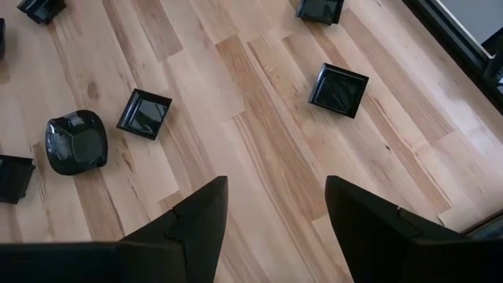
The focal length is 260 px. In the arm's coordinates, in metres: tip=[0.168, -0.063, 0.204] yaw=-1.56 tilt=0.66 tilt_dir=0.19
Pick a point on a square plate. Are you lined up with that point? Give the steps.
Square plate: at (322, 11)
Where the gripper would land, going straight down: (288, 205)
Error right in the image ≈ 0.057 m
Error up in the image ≈ 0.274 m
Image right, in the arm's axes = (cos(yaw), sin(yaw)) = (cos(-1.56), sin(-1.56)) = (0.011, -1.000)
Image up, in the arm's axes = (-sin(yaw), cos(yaw)) = (1.000, 0.011)
Move = error right · image right + error up · image up = 0.057 · (0.011, -1.000) + 0.274 · (1.000, 0.011) = (0.275, -0.054) m
Goal = tip + move = (0.168, -0.063) + (0.275, -0.054) = (0.443, -0.117) m
Length of the move = √(0.275² + (-0.054)²) = 0.280 m
Lined up (within 0.02 m)? 0.280 ≥ 0.02, so no
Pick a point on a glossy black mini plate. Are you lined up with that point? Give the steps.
Glossy black mini plate: at (147, 107)
Where the gripper would land, going straight down: (288, 205)
Error right in the image ≈ -0.194 m
Error up in the image ≈ 0.133 m
Image right, in the arm's axes = (cos(yaw), sin(yaw)) = (cos(-1.56), sin(-1.56)) = (0.011, -1.000)
Image up, in the arm's axes = (-sin(yaw), cos(yaw)) = (1.000, 0.011)
Move = error right · image right + error up · image up = -0.194 · (0.011, -1.000) + 0.133 · (1.000, 0.011) = (0.131, 0.195) m
Goal = tip + move = (0.168, -0.063) + (0.131, 0.195) = (0.299, 0.132) m
Length of the move = √(0.131² + 0.195²) = 0.235 m
Lined up (within 0.02 m)? 0.235 ≥ 0.02, so no
